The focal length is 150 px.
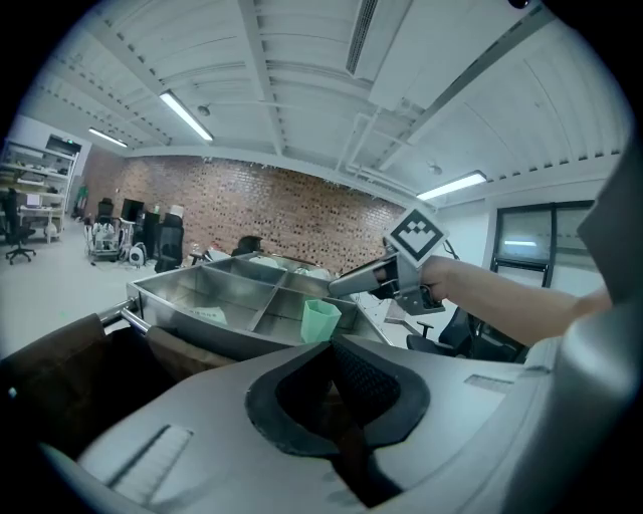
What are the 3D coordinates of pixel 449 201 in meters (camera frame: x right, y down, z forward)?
(2.476, -1.122, 2.365)

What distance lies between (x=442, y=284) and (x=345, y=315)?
25.4cm

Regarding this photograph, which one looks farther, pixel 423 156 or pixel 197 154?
pixel 197 154

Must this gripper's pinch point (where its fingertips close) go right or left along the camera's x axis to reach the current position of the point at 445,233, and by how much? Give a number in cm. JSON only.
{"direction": "right", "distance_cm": 14.9}

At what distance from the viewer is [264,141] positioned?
2.261 meters

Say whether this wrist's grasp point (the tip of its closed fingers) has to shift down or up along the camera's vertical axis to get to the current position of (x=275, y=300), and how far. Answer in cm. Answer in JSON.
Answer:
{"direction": "down", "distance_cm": 5.1}

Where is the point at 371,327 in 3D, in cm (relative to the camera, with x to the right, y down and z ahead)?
(10.0, 14.5, 29.2)

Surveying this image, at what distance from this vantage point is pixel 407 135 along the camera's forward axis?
136.7cm

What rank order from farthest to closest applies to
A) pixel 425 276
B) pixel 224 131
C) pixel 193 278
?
pixel 224 131 > pixel 193 278 > pixel 425 276

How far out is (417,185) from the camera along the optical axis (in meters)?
2.441

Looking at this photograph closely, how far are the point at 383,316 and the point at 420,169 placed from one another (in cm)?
259.8

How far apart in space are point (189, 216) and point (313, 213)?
248.2cm

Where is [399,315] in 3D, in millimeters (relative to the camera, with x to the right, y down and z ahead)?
(1654, 1254, 2984)

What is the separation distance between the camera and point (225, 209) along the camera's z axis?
243.0cm

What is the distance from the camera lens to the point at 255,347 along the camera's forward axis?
6.38 inches

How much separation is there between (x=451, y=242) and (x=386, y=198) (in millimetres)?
1506

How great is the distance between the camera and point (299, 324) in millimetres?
352

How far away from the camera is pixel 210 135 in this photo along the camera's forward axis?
64.44 inches

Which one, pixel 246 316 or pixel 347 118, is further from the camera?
pixel 347 118

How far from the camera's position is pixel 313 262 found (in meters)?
2.664

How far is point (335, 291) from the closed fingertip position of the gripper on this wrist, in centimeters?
12.3

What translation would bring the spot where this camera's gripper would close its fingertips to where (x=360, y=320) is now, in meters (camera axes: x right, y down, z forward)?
(0.083, 0.100, 0.241)

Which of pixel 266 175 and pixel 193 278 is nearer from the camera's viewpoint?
pixel 193 278

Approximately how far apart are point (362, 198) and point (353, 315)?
104.88 inches

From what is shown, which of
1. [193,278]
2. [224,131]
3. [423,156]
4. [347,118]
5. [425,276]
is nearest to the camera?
[425,276]

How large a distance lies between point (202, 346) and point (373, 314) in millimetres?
2712

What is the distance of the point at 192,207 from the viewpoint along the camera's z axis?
7.710 ft
